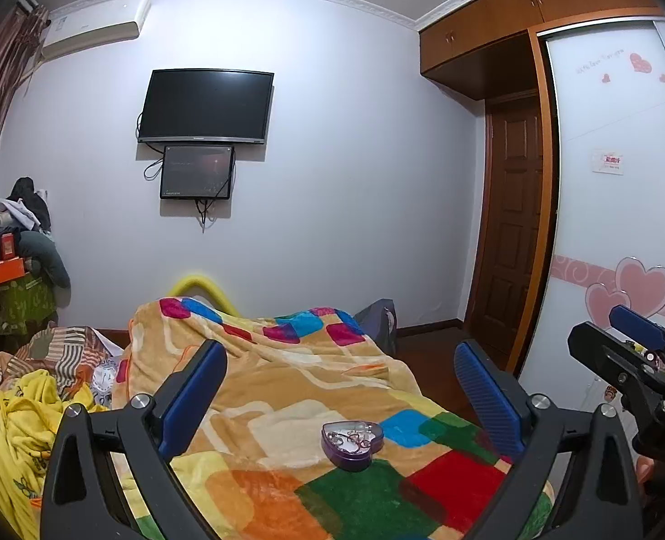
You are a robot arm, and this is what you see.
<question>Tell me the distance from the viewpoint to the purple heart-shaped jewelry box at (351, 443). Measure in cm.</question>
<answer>about 38.6 centimetres</answer>
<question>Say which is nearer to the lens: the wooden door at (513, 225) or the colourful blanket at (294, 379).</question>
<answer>the colourful blanket</answer>
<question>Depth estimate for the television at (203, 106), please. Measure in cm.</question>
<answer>about 118.5 centimetres</answer>
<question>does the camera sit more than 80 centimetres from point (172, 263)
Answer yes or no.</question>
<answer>yes</answer>
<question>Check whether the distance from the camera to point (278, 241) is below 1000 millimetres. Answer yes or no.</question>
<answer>no</answer>
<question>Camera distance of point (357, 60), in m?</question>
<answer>about 1.471 metres</answer>
